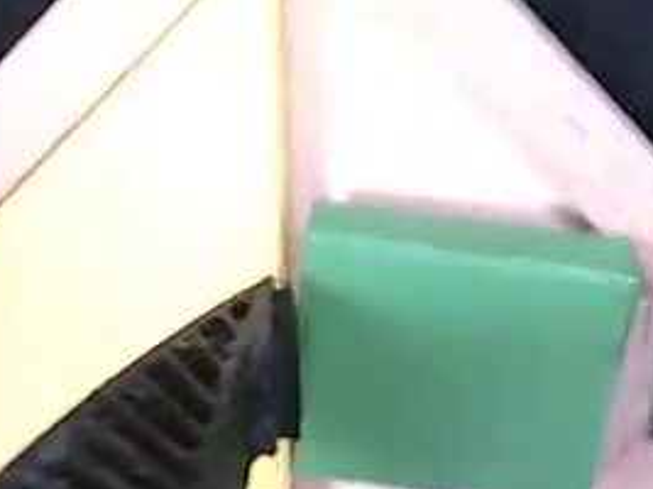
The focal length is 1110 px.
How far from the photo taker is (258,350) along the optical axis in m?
0.117

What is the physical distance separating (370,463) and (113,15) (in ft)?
0.191

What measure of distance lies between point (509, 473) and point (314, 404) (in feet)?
0.079

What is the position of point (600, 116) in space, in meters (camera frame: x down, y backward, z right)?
(-0.014, -0.119, 0.030)

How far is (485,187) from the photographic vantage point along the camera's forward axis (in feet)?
0.416

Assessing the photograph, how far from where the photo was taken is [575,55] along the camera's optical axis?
4.86 inches

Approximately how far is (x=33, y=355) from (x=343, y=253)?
4.2cm

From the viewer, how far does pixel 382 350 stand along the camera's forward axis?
0.122m

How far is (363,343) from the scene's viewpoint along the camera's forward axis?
0.401 ft

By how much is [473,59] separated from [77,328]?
56 mm

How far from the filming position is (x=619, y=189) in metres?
0.123

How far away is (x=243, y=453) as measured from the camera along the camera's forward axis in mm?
113

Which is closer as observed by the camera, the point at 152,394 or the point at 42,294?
the point at 152,394

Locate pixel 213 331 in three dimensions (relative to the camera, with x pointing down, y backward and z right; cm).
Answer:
(0.9, -12.0, -1.2)

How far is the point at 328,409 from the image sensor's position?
127 mm

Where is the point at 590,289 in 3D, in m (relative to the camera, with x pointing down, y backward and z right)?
(0.005, -0.116, 0.028)

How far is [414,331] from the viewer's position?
121 mm

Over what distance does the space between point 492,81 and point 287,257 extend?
1.25 inches
